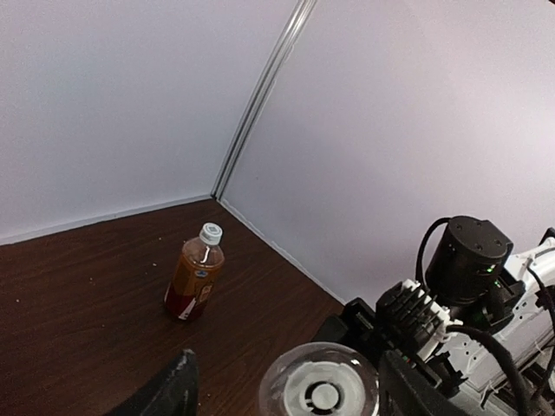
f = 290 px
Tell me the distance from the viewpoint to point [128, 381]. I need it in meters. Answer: 0.33 m
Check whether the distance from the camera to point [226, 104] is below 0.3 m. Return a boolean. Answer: False
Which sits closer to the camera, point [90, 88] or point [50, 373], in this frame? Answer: Point [50, 373]
